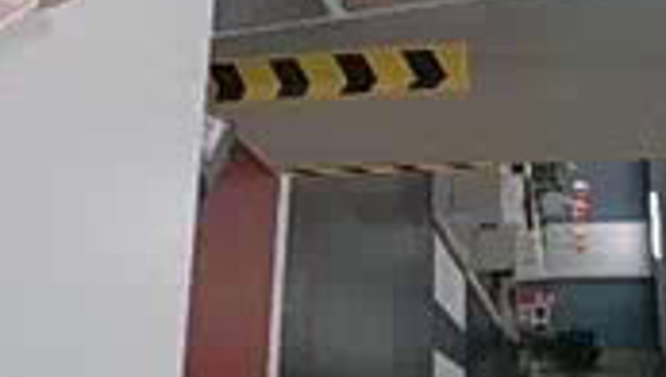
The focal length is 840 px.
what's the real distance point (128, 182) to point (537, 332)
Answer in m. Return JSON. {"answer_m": 15.02}
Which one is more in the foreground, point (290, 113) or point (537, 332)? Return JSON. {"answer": "point (290, 113)"}
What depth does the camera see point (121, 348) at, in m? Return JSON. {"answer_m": 0.46}
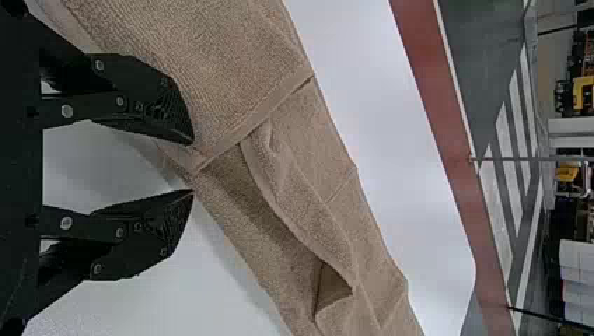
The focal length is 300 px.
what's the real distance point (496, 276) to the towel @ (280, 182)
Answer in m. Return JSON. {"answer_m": 4.93}
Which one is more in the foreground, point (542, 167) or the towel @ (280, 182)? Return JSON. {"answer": "towel @ (280, 182)"}
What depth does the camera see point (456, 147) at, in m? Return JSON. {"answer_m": 2.90}
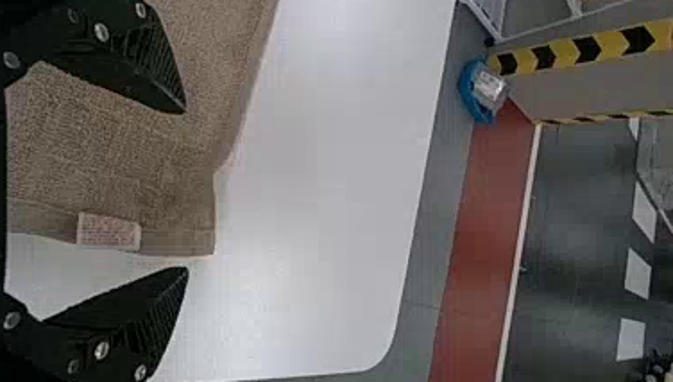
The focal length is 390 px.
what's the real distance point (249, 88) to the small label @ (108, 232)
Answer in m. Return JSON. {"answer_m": 0.14}
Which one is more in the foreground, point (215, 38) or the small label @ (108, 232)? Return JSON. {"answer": "small label @ (108, 232)"}
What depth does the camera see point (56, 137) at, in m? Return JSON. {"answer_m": 0.19}
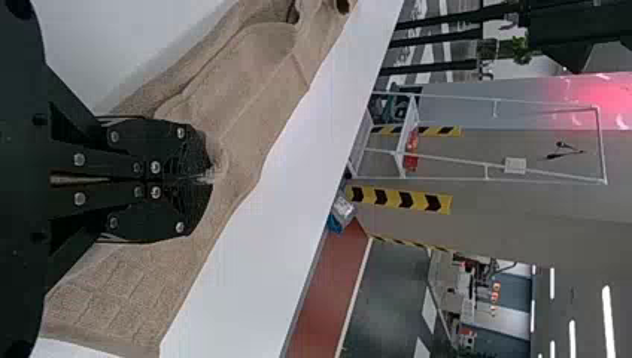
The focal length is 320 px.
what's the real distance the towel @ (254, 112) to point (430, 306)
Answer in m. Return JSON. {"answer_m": 7.51}
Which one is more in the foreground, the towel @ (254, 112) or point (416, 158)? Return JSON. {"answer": "towel @ (254, 112)"}
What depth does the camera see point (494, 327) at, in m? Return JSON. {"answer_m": 12.18}
